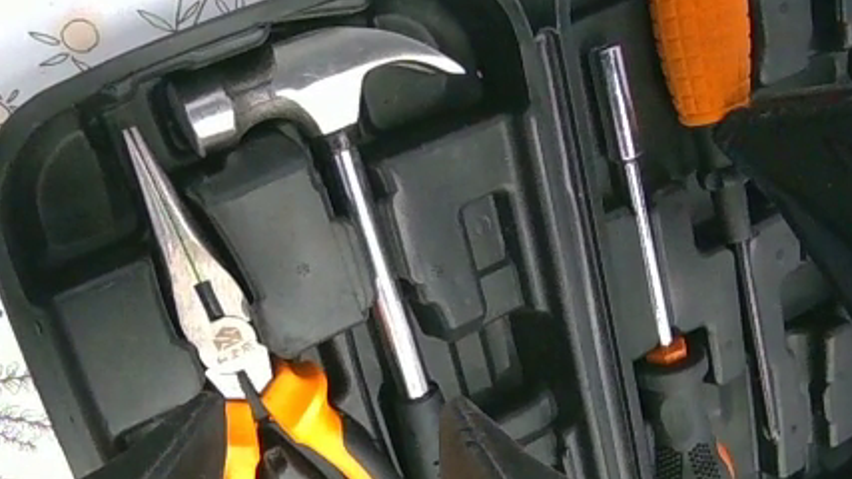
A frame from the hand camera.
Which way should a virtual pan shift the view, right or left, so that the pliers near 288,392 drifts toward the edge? right
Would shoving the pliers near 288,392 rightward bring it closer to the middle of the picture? yes
